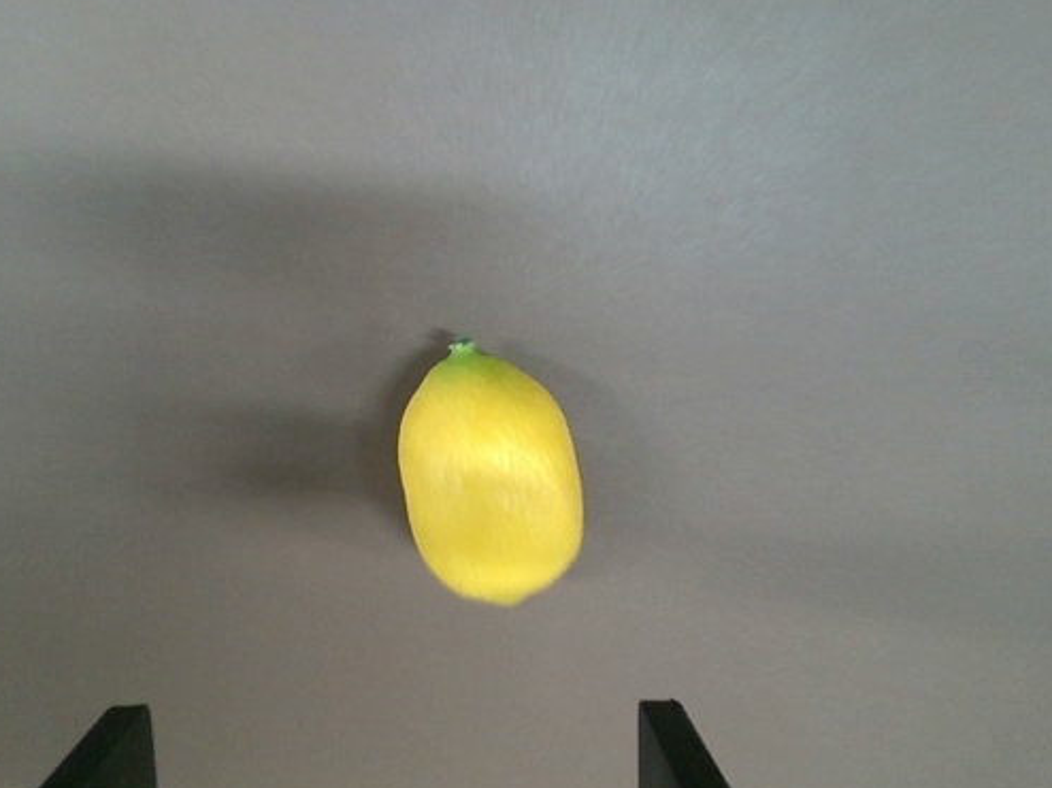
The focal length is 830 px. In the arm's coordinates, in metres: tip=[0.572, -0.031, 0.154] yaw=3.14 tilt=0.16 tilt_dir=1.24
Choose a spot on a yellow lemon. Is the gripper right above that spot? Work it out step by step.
Yellow lemon: at (486, 450)
Going straight down, the gripper lands at: (432, 507)
Error right in the picture: about 0.017 m
Error up in the picture: about 0.020 m
Picture right, in the arm's axes = (cos(yaw), sin(yaw)) = (cos(3.14), sin(3.14)) = (-1.000, 0.002)
Picture up, in the arm's axes = (-sin(yaw), cos(yaw)) = (-0.002, -1.000)
Move = error right * picture right + error up * picture up = 0.017 * (-1.000, 0.002) + 0.020 * (-0.002, -1.000) = (-0.017, -0.020) m
Target = tip + move = (0.572, -0.031) + (-0.017, -0.020) = (0.555, -0.051) m
Distance to move = sqrt((-0.017)^2 + (-0.020)^2) = 0.026 m
Lined up (within 0.02 m)? 0.026 >= 0.02, so no
